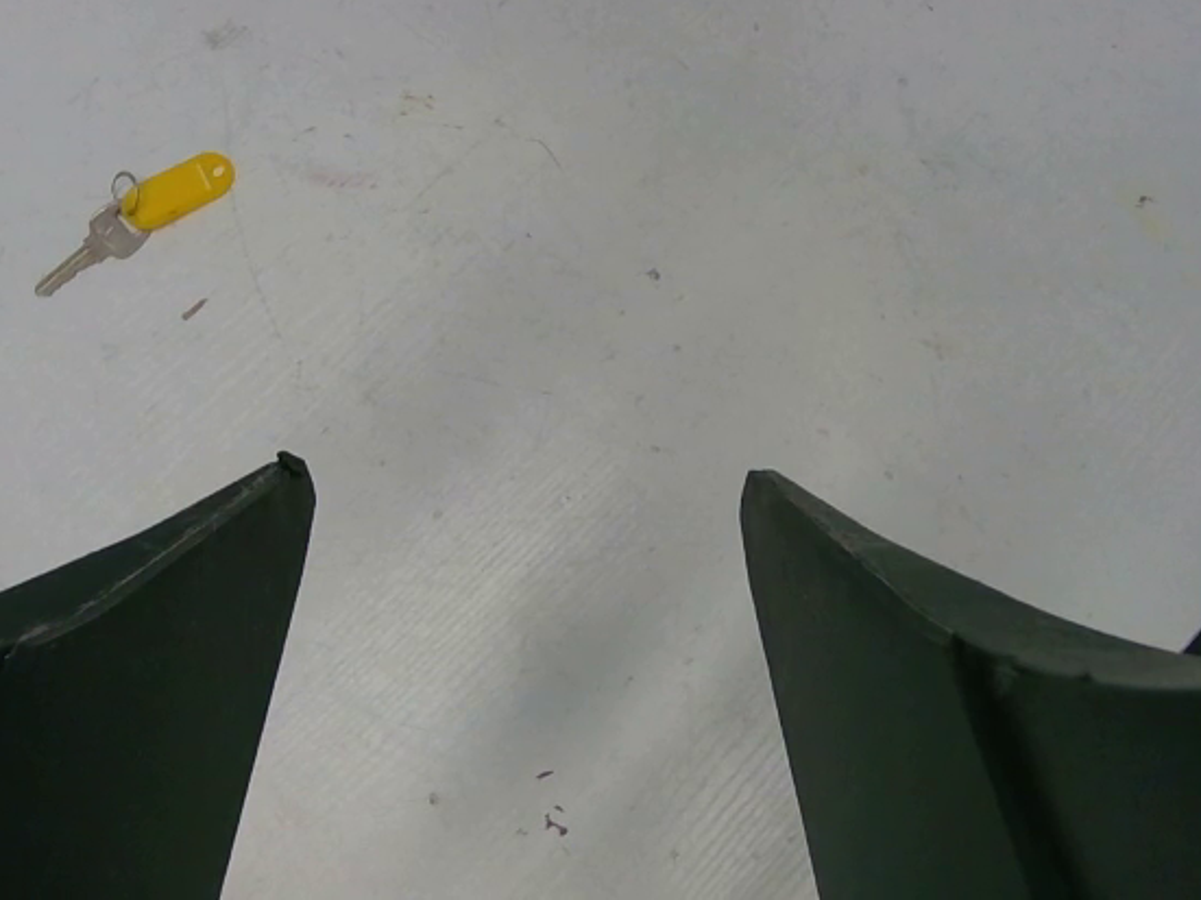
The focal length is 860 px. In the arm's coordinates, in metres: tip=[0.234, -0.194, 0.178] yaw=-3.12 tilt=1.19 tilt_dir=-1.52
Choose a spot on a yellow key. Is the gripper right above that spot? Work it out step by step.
Yellow key: pixel (151, 214)
Spot straight below the gripper: (571, 571)
Offset right in the image ~ -0.177 m
Offset up in the image ~ 0.144 m
Image right, in the arm's axes = (cos(yaw), sin(yaw)) = (cos(-3.12), sin(-3.12)) = (-1.000, -0.022)
Image up, in the arm's axes = (-sin(yaw), cos(yaw)) = (0.022, -1.000)
Move = offset right * image right + offset up * image up = -0.177 * (-1.000, -0.022) + 0.144 * (0.022, -1.000) = (0.180, -0.140) m
New position = tip + move = (0.234, -0.194) + (0.180, -0.140) = (0.414, -0.334) m
Distance to move = sqrt(0.180**2 + (-0.140)**2) = 0.228 m
Lined up (within 0.02 m)? 0.228 >= 0.02, so no
